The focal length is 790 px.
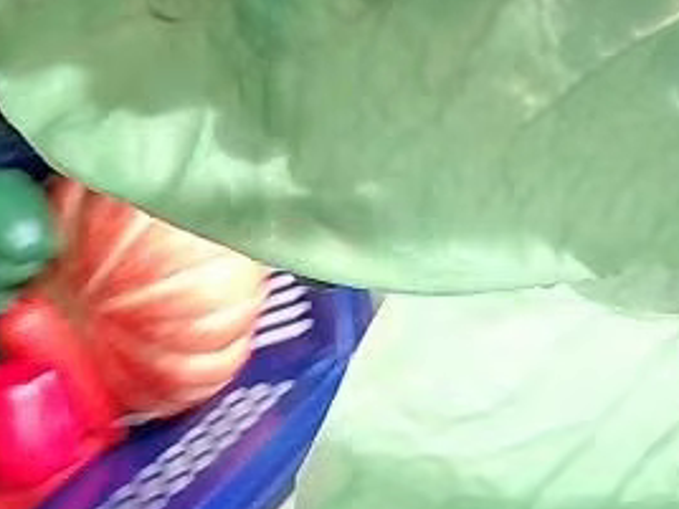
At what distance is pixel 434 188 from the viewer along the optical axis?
4.51 inches

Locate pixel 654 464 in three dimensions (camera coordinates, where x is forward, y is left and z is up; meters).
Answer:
(0.158, -0.063, -0.042)

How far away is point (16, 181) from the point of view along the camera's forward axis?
1.888ft

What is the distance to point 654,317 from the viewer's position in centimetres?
14.1

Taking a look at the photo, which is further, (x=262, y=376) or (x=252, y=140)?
(x=262, y=376)

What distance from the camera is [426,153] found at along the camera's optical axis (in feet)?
0.37

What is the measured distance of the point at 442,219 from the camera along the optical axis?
0.12 meters

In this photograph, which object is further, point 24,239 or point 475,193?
point 24,239

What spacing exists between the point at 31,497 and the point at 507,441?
50.6cm

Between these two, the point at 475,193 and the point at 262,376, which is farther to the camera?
the point at 262,376

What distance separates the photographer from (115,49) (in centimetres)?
12.0

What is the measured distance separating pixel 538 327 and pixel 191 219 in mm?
68

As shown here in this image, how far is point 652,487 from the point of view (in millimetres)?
160

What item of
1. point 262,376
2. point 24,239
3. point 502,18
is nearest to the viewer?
point 502,18

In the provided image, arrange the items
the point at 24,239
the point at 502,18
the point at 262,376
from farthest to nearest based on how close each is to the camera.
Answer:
the point at 262,376
the point at 24,239
the point at 502,18

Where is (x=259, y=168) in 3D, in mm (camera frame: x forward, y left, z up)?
(118, 12, 13)

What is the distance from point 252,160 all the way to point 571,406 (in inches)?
3.14

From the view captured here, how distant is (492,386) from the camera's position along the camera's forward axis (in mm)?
151

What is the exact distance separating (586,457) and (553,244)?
0.197 ft

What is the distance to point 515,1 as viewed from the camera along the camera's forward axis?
0.347ft

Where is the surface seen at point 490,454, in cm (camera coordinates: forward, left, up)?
(15.4, -2.9, -3.9)

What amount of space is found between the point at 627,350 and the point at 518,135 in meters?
0.06
